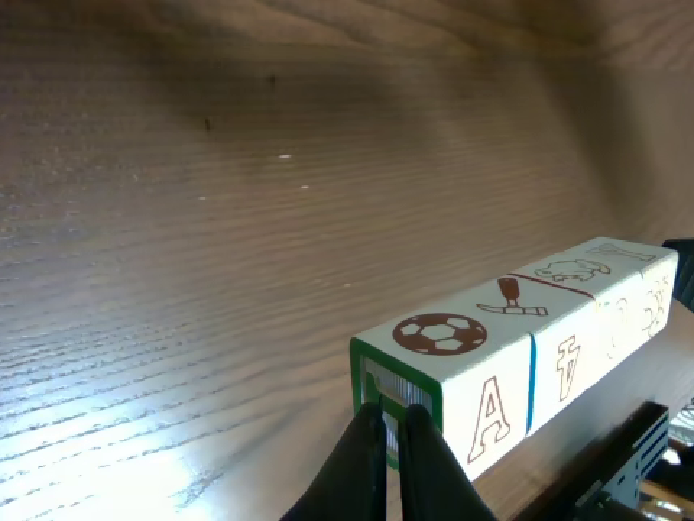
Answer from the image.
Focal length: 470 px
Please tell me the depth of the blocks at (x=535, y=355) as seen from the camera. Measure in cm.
Seen from the camera, the blocks at (x=535, y=355) lies at a depth of 10.3 cm.
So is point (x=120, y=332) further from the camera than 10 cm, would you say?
yes
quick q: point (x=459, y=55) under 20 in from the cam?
yes
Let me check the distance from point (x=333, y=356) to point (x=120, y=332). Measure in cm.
Going straight from point (x=333, y=356) to point (x=120, y=332) covers 10.7 cm.
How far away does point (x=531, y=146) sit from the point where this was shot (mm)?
Point (x=531, y=146) has a depth from the camera of 341 mm.
